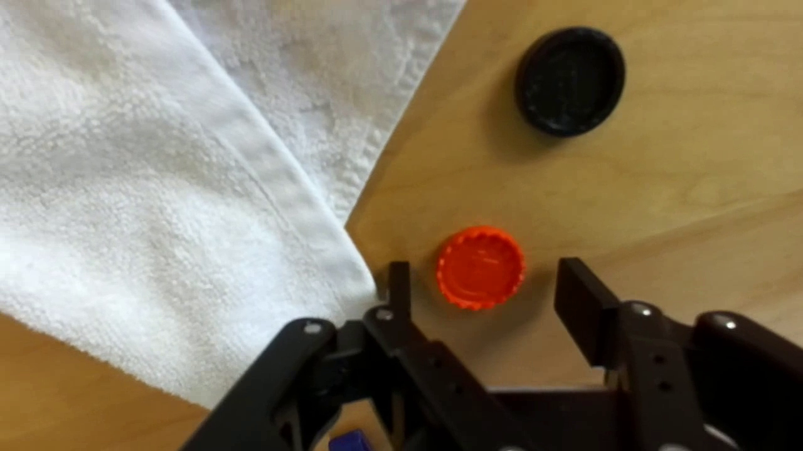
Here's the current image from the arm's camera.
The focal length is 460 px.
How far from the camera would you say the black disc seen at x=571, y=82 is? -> ~5.3 inches
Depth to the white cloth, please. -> ~5.0 inches
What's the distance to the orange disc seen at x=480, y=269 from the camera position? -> ~6.4 inches
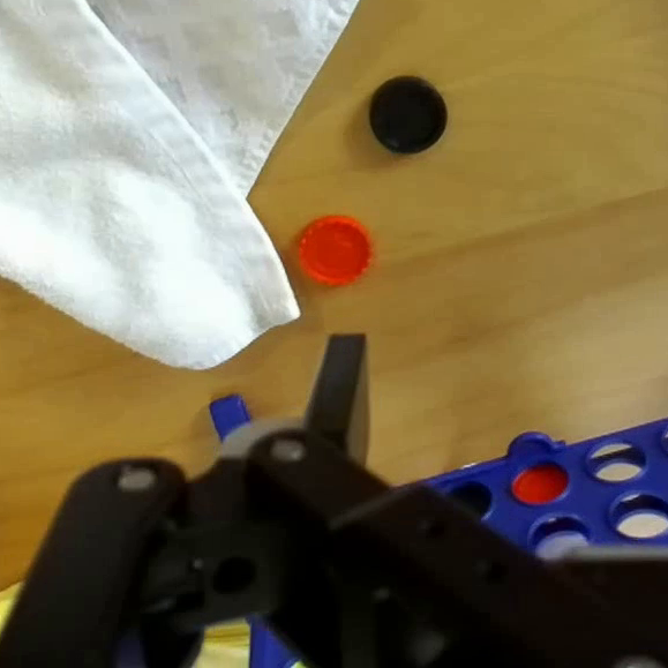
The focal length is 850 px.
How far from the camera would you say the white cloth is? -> ~11.8 inches
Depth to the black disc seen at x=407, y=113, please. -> ~13.5 inches
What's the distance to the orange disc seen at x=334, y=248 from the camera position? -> ~14.5 inches
